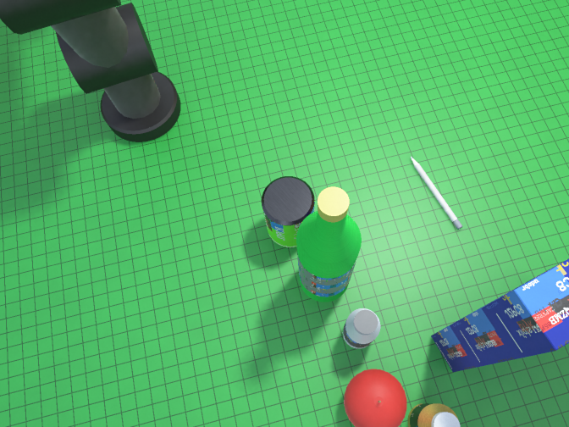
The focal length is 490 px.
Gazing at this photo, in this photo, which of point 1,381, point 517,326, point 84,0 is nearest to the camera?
point 517,326

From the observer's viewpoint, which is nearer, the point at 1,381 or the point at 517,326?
the point at 517,326

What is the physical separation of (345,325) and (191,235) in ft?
0.938

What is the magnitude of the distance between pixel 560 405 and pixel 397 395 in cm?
24.5

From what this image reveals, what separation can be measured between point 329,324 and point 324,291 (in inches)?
3.37

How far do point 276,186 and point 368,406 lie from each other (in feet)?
1.014

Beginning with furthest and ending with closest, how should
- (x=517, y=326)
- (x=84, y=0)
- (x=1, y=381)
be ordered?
(x=1, y=381)
(x=84, y=0)
(x=517, y=326)

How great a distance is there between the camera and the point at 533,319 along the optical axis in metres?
0.406

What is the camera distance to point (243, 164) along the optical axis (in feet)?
2.677

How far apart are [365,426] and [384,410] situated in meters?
0.033

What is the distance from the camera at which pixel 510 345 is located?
1.541ft

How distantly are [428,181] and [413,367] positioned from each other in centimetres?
28.9

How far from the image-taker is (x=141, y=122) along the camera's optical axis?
2.670 ft

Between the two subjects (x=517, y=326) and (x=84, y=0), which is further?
(x=84, y=0)

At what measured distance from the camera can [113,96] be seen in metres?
0.763

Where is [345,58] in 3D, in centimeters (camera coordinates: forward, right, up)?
(88.4, 11.0, 28.1)

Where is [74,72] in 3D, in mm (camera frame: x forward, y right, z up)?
(673, -285, 192)

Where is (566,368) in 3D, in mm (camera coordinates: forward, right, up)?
(676, 398, -218)

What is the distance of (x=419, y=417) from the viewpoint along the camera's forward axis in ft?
1.958

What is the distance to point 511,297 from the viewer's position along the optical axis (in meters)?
0.423

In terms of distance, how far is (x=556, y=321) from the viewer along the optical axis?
0.402 meters

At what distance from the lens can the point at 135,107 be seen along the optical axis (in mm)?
788
